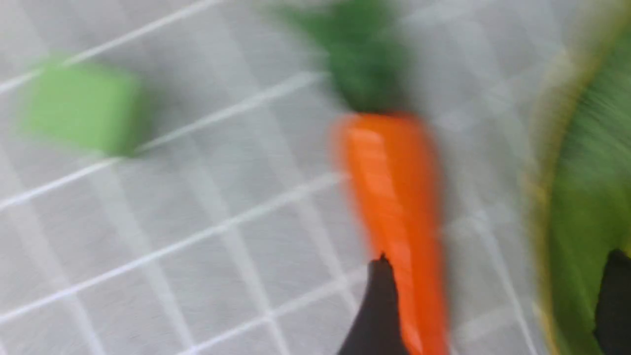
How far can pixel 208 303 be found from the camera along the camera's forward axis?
0.221m

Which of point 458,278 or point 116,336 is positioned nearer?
point 116,336

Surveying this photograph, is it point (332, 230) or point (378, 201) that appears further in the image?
point (332, 230)

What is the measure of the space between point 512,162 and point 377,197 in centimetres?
8.6

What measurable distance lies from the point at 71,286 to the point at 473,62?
0.230 metres

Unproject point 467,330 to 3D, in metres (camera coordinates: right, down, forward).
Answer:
(0.074, 0.076, 0.235)

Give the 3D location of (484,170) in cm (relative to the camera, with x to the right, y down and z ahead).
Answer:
(8.5, -0.8, 23.7)

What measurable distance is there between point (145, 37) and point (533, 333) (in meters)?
0.249

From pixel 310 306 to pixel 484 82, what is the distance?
0.149 m

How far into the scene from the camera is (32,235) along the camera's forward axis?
0.211m

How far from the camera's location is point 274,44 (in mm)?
225

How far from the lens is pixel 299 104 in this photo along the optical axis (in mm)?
226

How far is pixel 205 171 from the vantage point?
0.221 m

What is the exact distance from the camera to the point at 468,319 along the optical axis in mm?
235

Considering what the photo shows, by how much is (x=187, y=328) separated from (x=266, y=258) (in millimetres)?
50

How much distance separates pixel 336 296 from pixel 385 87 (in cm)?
11.0

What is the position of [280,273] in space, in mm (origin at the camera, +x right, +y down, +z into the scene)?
(-22, 44, 225)

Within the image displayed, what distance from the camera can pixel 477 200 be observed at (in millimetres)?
237

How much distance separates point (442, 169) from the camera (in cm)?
23.5

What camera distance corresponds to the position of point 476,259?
0.775 ft
